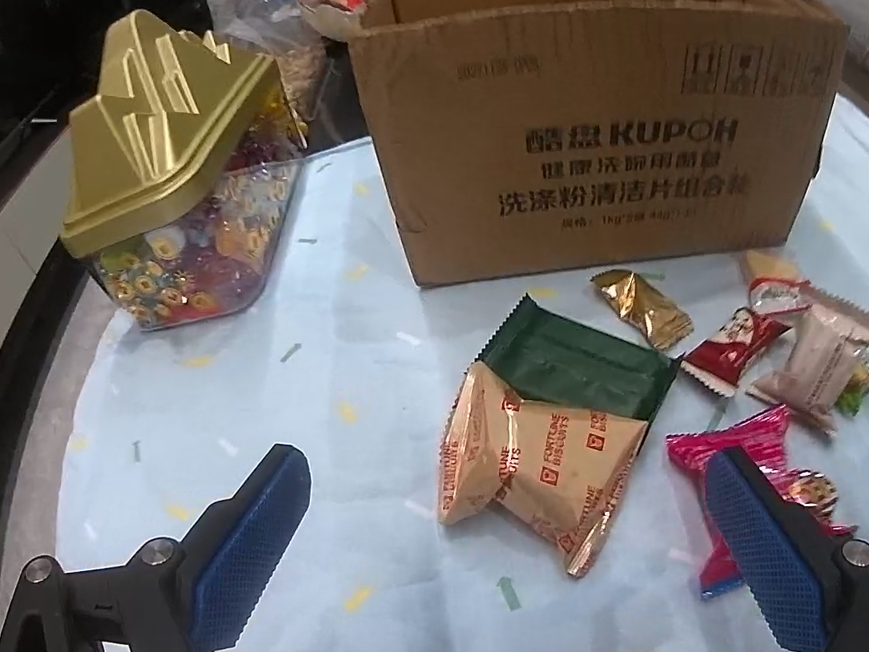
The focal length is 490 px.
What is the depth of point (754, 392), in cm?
21.4
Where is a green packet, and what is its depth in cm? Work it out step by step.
Position in the image: (549, 357)
Edges: (495, 333), (660, 404)
Apparent size = √((660 - 495)² + (404 - 333)²) = 180 px
Actual size ≈ 8.7 cm
Depth = focal length × actual size / apparent size = 490 × 8.7 / 180 = 23.7 cm
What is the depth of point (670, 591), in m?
0.164
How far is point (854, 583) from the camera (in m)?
0.055
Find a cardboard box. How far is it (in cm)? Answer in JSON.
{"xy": [602, 107], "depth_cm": 19.8}
